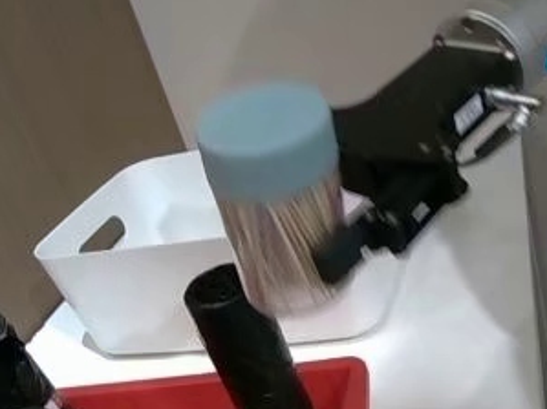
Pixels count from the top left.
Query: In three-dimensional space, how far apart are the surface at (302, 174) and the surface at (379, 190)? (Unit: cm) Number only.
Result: 6.6
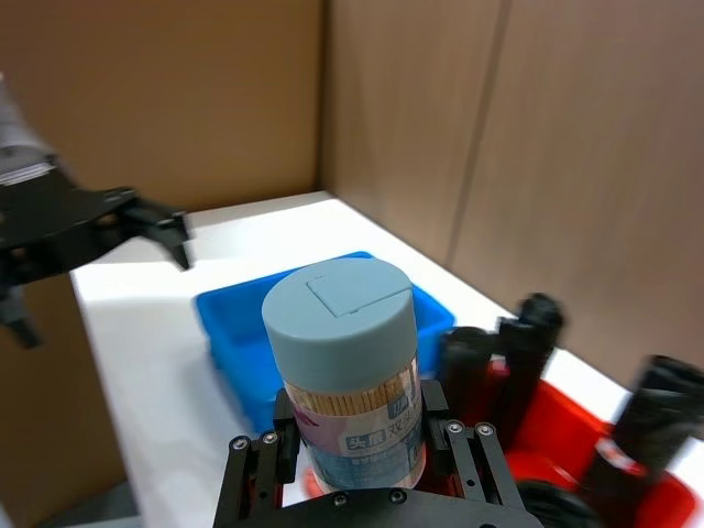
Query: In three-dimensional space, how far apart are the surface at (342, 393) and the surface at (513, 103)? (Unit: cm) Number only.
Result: 52.2
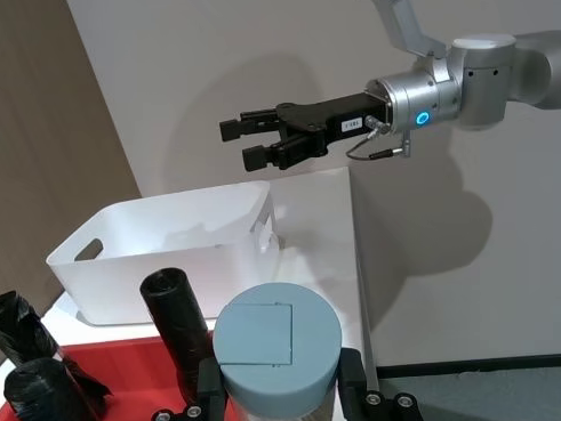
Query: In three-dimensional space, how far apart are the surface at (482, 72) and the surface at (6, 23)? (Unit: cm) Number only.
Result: 72.8
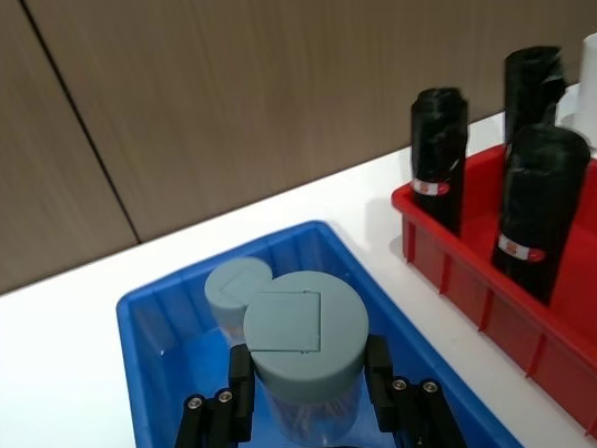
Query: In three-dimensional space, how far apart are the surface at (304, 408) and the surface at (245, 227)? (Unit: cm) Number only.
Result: 33.1
